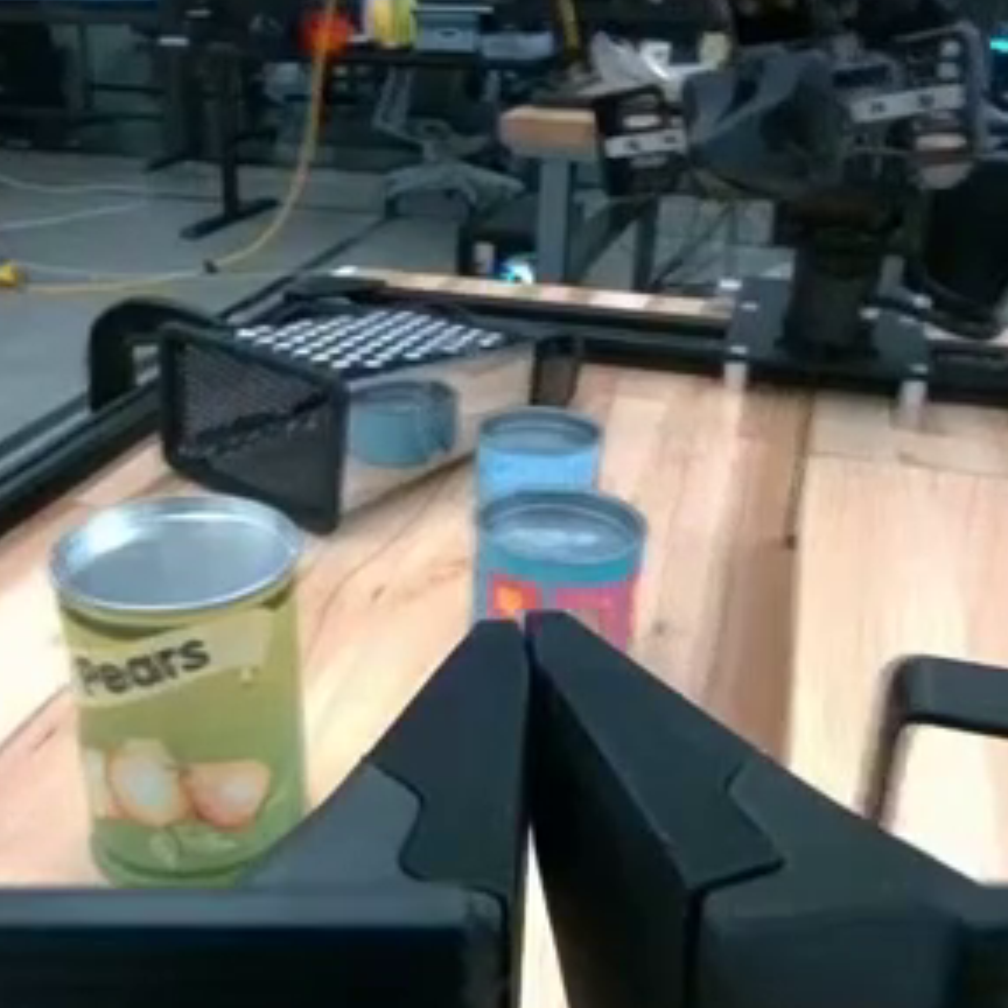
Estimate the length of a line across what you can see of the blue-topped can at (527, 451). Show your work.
True size: about 5.3 cm
Edge pixels: (477, 458), (598, 442)
Size in the image = sqrt((598 - 477)^2 + (458 - 442)^2) = 122 px
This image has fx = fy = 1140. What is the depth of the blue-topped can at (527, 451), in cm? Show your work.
Distance = focal length * true size / size in the image = 1140 * 5.3 / 122 = 49.5 cm
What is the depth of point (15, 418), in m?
2.96
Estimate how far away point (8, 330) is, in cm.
362.7
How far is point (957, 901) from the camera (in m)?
0.04
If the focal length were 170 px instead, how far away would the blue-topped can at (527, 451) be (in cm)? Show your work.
Distance = focal length * true size / size in the image = 170 * 5.3 / 122 = 7.4 cm
